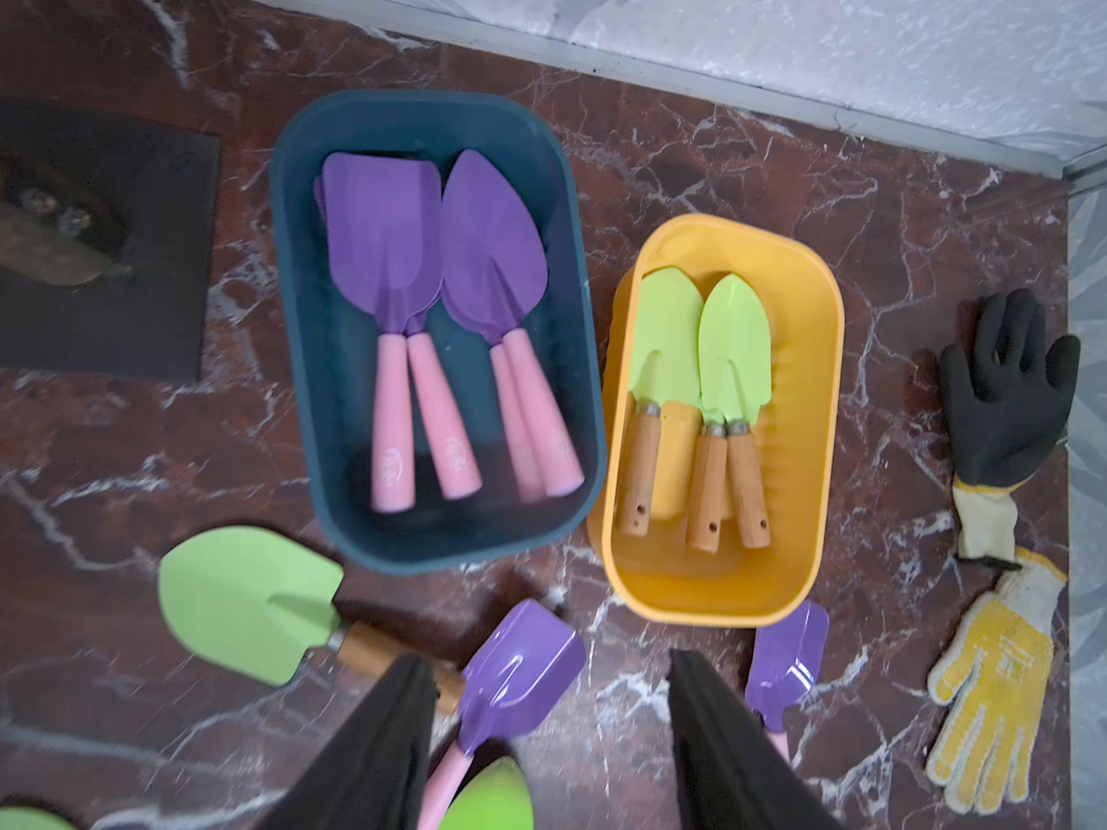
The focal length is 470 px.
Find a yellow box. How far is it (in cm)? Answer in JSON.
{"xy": [742, 589], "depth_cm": 33.9}
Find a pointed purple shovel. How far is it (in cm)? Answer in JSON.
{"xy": [493, 257], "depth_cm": 30.7}
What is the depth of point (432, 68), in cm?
32.3
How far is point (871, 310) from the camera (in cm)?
42.2
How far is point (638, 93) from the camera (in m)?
0.364
